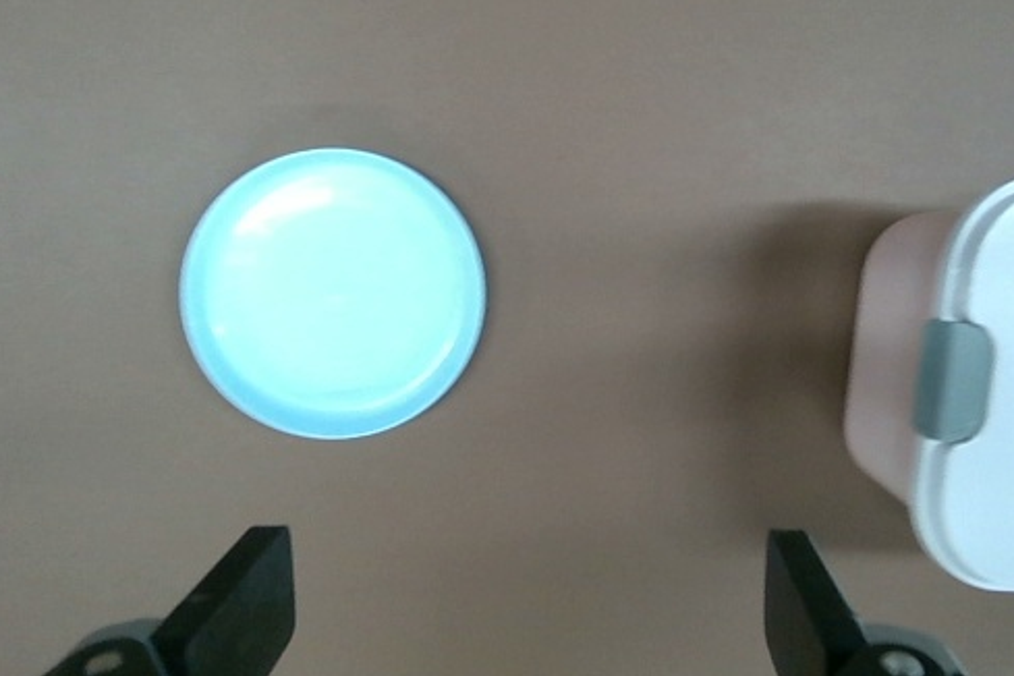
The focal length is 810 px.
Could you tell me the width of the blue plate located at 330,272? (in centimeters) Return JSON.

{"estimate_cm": 18.8}

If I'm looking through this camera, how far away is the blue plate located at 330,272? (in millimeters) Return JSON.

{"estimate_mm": 517}

